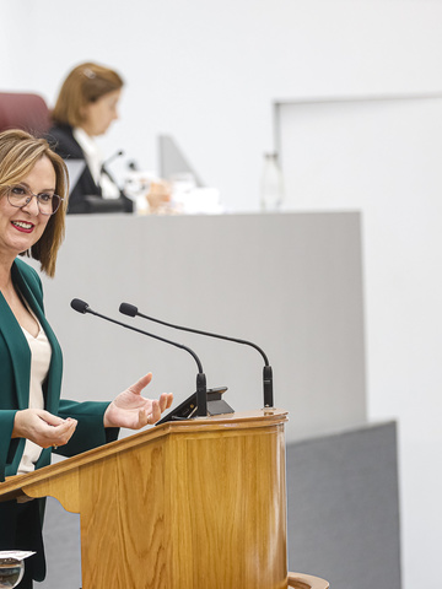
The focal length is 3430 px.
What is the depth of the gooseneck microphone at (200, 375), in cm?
748.3
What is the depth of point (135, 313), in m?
7.745
